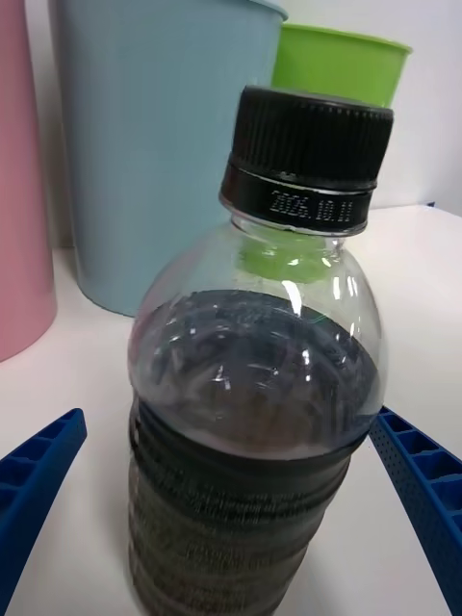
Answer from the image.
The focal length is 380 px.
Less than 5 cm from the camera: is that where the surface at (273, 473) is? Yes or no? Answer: no
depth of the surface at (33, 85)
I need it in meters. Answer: around 0.223 m
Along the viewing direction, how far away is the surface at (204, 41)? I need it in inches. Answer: around 8.5 in
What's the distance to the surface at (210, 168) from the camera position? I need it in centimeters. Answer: around 26.3 cm
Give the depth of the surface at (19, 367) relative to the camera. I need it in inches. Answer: around 10.0 in
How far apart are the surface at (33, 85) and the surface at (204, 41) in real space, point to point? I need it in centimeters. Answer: around 10.5 cm
